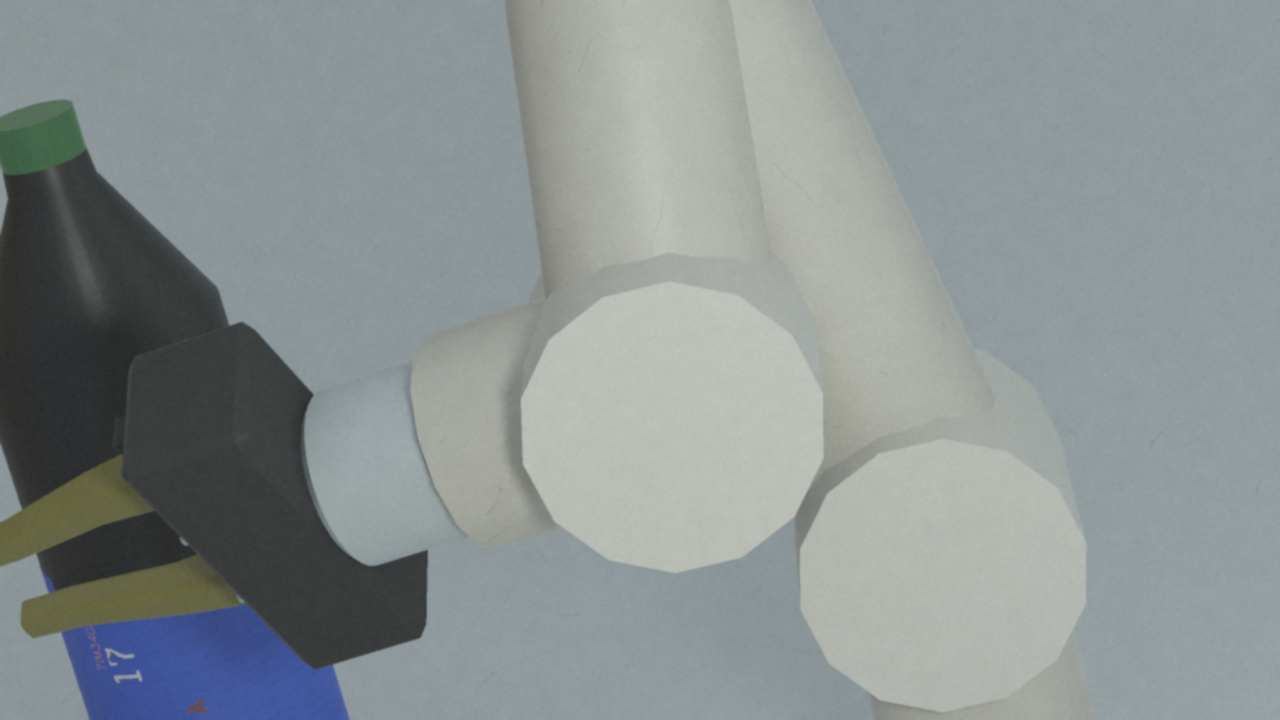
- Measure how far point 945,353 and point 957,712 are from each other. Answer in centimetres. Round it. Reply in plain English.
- The distance is about 11 centimeters.
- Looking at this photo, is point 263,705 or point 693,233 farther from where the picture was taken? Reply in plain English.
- I'd go with point 263,705.
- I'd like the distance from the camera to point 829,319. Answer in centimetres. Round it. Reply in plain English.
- The depth is 141 centimeters.
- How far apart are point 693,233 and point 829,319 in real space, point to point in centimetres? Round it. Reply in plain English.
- Roughly 7 centimeters in a straight line.
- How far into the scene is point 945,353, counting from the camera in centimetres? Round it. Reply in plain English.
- 143 centimeters, roughly.
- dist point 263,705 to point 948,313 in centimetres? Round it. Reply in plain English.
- About 33 centimeters, straight-line.
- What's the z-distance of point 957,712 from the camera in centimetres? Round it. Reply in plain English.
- The camera is 145 centimeters from point 957,712.
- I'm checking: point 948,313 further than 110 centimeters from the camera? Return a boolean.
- true
